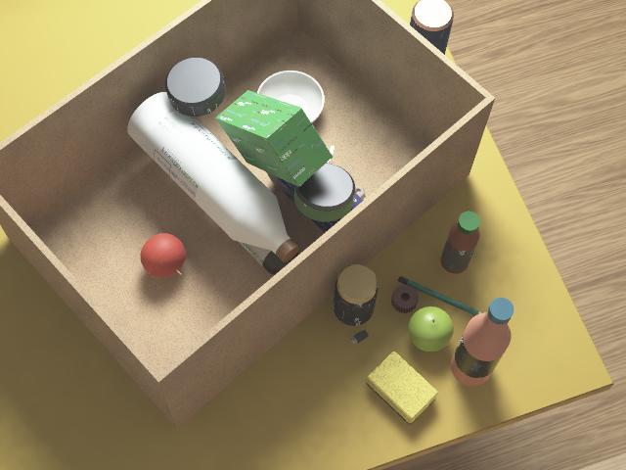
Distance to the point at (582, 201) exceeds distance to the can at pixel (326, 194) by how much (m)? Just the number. 0.97
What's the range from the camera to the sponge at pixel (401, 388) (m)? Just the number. 1.40
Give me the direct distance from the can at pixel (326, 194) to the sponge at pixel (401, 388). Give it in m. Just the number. 0.29
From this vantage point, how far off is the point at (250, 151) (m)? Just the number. 1.42
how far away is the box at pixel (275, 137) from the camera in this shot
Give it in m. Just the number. 1.32
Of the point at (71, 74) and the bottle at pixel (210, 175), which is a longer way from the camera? point at (71, 74)
